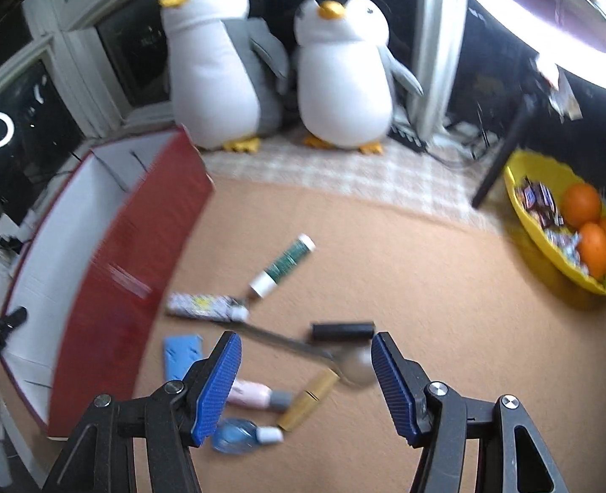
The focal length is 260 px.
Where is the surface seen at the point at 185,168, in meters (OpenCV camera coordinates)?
(-0.124, -0.084, 0.249)

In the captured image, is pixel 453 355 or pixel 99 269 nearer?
pixel 99 269

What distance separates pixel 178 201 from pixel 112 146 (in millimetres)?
147

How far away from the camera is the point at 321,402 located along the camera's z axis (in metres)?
0.181

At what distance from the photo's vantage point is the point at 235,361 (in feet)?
0.331

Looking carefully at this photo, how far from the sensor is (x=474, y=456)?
133 mm

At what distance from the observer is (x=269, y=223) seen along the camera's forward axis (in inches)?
11.01

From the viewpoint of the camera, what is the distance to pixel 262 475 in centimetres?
14.9

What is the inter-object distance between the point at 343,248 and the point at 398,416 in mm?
195

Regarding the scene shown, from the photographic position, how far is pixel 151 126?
0.465m

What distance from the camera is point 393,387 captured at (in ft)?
0.250

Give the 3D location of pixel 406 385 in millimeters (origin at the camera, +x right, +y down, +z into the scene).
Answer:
(33, 44, 71)

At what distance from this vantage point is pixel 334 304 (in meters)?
0.225

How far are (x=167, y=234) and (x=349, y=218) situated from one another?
7.45 inches

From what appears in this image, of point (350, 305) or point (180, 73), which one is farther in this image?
point (180, 73)

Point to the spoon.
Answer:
(304, 349)

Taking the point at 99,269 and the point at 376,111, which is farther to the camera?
the point at 376,111

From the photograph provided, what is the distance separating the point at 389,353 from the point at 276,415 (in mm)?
142
